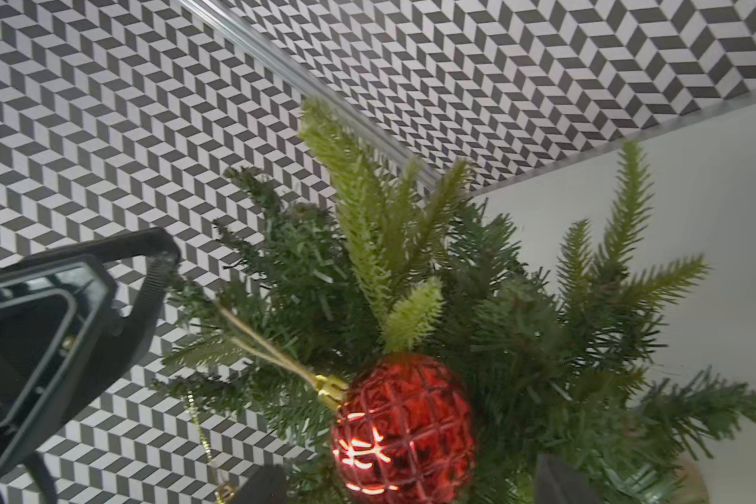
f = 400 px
What's the forward offset of the red ball at (x=402, y=435) from the fingertips along the tool axis?
1) 0.029m 2) 0.060m
-> 1
pointing line of jaws within 0.01m of the red ball at (x=402, y=435)
1) Yes 2) No
-> 2
